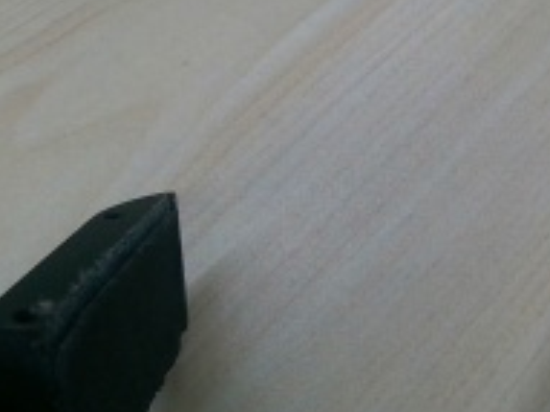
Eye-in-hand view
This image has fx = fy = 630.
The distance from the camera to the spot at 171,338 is 3.6 in.
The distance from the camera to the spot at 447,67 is 4.9 in.
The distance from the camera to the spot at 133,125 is 5.0 in.
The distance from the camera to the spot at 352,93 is 4.9 in.
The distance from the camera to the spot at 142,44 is 5.4 in.
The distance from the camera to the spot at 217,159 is 4.8 in.
